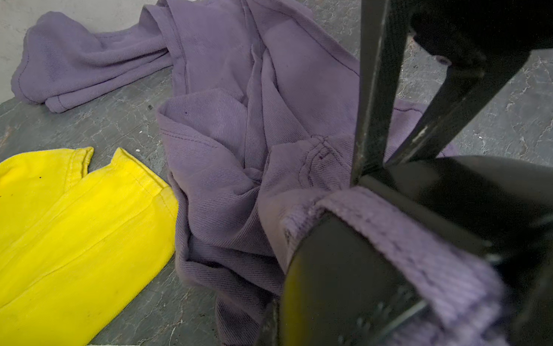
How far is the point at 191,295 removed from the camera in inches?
8.80

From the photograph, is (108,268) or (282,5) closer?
(108,268)

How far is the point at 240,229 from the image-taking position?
20.2 centimetres

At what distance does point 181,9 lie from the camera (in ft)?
1.229

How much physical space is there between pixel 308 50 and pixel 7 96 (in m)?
0.450

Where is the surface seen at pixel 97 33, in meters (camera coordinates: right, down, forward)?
(-0.267, -0.194, 0.394)

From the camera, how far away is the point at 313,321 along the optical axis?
0.066m

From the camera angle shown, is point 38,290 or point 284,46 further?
point 284,46

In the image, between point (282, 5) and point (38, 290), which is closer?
point (38, 290)

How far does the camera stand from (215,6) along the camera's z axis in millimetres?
401

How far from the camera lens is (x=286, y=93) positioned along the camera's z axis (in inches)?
11.33

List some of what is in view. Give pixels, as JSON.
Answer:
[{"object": "strap", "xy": [338, 295]}]

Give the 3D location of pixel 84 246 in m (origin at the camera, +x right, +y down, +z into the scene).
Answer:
(-0.187, 0.068, 0.255)

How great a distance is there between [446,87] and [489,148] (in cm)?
21.9

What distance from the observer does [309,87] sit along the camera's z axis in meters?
0.290

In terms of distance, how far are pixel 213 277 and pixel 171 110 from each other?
177mm

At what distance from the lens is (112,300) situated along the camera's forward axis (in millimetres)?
227
